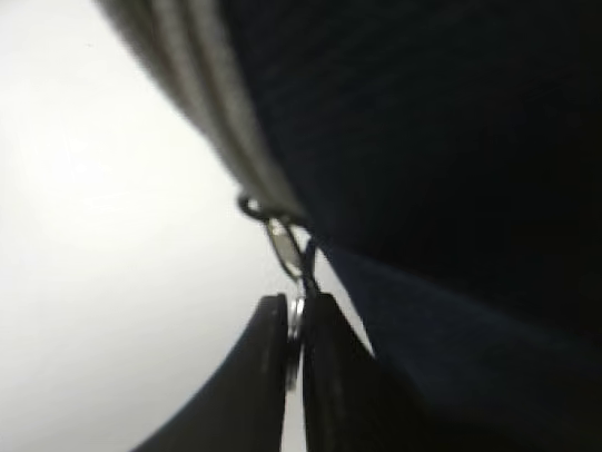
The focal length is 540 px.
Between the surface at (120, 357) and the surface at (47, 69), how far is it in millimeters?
192

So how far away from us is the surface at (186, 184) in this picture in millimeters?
231

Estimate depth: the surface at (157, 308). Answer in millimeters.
202

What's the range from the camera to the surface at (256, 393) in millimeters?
80

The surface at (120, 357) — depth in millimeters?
195

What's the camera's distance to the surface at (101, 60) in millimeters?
298

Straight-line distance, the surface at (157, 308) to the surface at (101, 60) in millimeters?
164

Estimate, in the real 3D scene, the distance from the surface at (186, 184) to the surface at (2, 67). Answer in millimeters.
171

